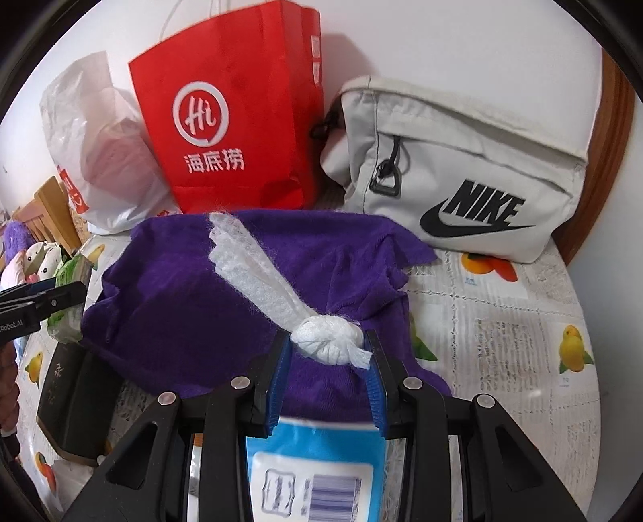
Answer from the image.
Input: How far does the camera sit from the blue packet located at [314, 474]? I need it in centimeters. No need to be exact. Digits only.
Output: 10
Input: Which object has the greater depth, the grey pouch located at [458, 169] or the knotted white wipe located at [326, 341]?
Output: grey pouch
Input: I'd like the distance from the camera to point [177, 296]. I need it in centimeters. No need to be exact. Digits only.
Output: 24
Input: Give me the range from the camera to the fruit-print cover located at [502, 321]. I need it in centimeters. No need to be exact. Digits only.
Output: 21
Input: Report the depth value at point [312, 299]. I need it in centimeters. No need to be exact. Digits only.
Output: 23
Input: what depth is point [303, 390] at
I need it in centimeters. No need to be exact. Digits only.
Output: 17
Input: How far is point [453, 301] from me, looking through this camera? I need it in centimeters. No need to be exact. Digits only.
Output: 23
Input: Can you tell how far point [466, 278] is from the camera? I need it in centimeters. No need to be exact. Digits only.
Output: 25
